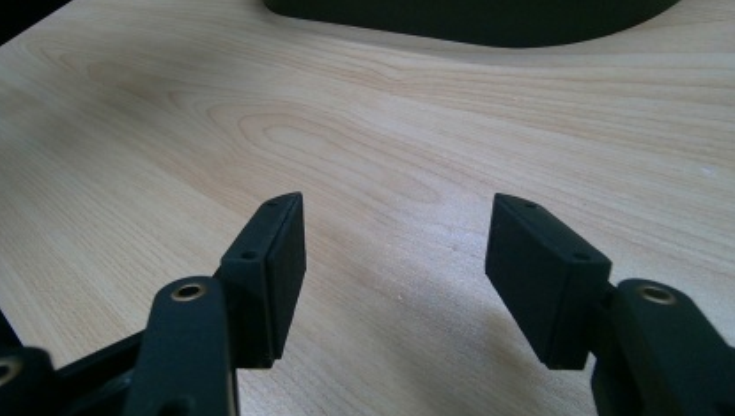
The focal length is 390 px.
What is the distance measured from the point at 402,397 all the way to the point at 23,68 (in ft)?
1.394

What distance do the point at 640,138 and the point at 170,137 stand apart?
226 millimetres

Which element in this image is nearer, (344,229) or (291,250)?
(291,250)

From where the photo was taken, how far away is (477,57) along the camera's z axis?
191mm

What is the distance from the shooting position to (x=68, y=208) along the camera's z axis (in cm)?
20.4

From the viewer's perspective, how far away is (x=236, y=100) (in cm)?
22.3

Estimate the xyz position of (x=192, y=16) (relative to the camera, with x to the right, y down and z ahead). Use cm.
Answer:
(-14.2, -15.5, 31.0)

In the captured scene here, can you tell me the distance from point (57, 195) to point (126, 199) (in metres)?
0.054

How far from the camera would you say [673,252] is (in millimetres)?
115

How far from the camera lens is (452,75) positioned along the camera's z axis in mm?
188

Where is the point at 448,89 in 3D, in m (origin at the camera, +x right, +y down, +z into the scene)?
(0.039, -0.056, 0.182)

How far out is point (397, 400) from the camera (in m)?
0.110

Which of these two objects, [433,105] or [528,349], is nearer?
[528,349]

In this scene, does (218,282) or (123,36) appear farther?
(123,36)

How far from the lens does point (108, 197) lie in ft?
0.656

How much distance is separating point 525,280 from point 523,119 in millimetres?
98

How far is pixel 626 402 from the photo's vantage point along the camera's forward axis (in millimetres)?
61

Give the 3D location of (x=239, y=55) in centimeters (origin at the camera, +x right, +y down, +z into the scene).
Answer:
(-8.4, -10.0, 25.2)

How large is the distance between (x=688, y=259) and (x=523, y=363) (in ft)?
0.191

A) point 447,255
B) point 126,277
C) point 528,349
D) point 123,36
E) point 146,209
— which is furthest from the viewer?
point 123,36

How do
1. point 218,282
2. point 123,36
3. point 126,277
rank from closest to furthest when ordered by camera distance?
point 218,282, point 126,277, point 123,36

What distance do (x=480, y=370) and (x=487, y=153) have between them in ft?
0.274

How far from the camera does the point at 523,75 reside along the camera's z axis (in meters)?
0.175
